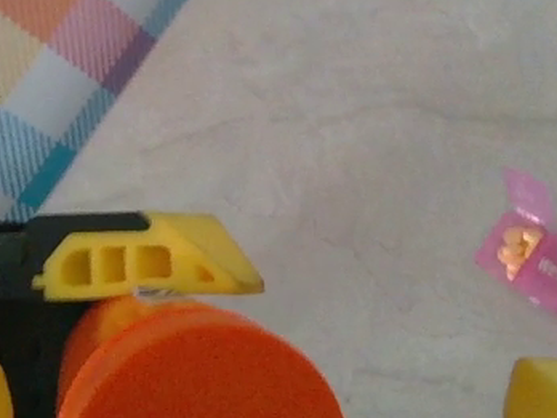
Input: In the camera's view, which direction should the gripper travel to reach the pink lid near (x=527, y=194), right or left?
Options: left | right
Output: right
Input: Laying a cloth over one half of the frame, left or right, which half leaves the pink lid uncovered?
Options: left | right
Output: left
